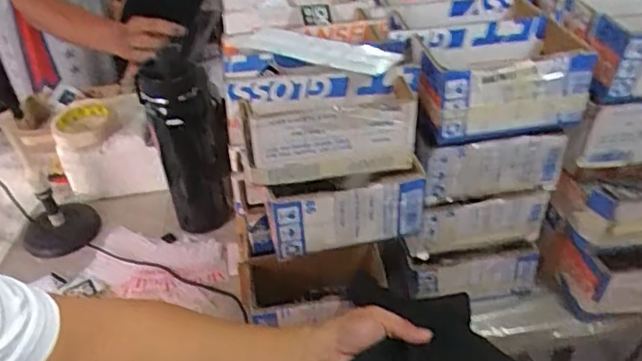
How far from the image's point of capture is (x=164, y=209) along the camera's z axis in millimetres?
848

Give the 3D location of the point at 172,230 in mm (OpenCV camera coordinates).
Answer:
(-224, 75, 836)

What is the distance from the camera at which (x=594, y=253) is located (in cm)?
64.8

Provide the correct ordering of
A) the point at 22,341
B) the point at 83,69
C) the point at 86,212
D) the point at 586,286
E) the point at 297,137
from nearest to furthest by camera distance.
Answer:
1. the point at 22,341
2. the point at 297,137
3. the point at 586,286
4. the point at 86,212
5. the point at 83,69

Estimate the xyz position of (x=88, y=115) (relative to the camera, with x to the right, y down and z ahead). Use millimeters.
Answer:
(-374, -105, 894)

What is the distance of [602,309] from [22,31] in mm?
1385

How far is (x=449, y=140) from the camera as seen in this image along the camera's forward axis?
1.852ft

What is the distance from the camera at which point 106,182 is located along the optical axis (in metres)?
0.892

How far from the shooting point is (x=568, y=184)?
69.5 cm

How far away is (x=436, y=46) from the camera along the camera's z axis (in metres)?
0.600

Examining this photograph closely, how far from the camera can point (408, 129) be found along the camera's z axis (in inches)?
19.71

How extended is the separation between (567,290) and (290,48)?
0.443 meters

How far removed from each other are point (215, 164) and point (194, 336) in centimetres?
40.4

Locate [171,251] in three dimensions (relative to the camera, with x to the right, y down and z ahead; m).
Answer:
(-0.218, 0.103, 0.810)

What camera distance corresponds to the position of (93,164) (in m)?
0.893

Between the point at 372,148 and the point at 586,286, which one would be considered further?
the point at 586,286

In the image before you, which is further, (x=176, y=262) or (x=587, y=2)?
(x=176, y=262)

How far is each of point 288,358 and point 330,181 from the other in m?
0.166

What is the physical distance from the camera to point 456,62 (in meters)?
0.629

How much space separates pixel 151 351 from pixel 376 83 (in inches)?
12.00

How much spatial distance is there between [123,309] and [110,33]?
57.0 cm

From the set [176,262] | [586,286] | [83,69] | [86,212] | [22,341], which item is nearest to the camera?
[22,341]

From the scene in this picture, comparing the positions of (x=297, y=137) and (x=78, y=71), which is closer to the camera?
(x=297, y=137)
